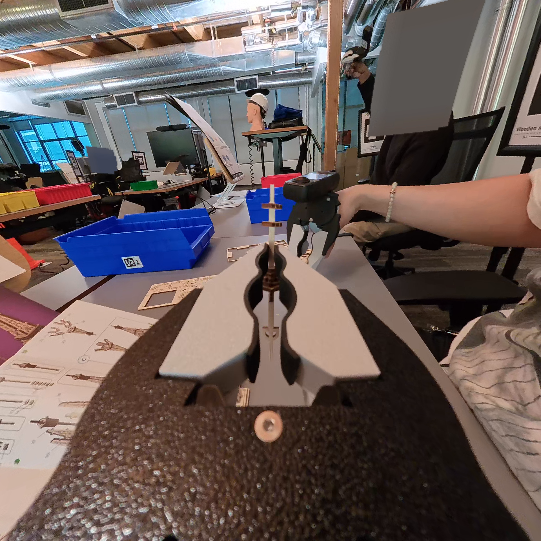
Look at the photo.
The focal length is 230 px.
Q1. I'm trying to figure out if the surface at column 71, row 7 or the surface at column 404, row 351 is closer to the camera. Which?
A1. surface at column 404, row 351

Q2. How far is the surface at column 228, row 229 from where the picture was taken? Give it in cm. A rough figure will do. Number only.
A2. 83

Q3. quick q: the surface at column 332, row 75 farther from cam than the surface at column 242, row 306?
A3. yes

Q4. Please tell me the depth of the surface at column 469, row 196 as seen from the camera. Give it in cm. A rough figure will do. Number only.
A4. 32

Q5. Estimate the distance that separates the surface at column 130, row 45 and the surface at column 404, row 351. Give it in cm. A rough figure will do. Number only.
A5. 729

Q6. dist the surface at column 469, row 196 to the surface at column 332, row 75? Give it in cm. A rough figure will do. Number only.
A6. 350

